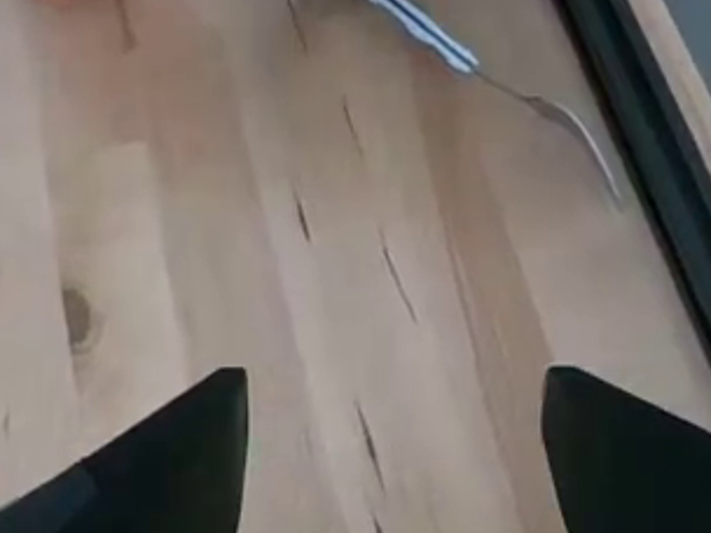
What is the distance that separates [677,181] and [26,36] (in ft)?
0.94

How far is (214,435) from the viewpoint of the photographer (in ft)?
0.27

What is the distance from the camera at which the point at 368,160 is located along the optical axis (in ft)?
1.02

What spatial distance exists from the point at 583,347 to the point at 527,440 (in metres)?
0.04

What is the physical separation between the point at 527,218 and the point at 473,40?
0.08 meters

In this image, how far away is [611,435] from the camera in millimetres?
86

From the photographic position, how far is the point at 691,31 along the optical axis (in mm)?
1481

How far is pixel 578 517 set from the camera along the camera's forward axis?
0.312 feet

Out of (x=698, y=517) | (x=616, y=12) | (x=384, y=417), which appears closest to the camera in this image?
(x=698, y=517)

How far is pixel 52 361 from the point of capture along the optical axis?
0.29 m

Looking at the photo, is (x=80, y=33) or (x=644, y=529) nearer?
(x=644, y=529)

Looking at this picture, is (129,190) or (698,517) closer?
(698,517)

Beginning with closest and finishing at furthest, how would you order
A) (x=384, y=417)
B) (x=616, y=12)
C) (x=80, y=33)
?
1. (x=384, y=417)
2. (x=616, y=12)
3. (x=80, y=33)

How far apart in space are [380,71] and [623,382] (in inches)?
6.23

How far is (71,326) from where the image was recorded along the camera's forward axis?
29.6 cm

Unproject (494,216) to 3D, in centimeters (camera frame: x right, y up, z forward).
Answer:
(5.4, 2.0, 30.1)

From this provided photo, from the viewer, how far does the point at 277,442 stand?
27.8cm

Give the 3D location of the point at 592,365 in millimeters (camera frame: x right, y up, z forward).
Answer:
(86, -36, 280)

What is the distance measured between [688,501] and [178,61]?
304 millimetres

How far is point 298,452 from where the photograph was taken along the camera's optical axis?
277mm

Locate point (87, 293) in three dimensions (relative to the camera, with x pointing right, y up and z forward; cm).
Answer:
(-10.7, -1.1, 30.0)

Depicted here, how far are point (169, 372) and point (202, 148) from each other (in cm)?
9.5

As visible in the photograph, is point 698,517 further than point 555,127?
No
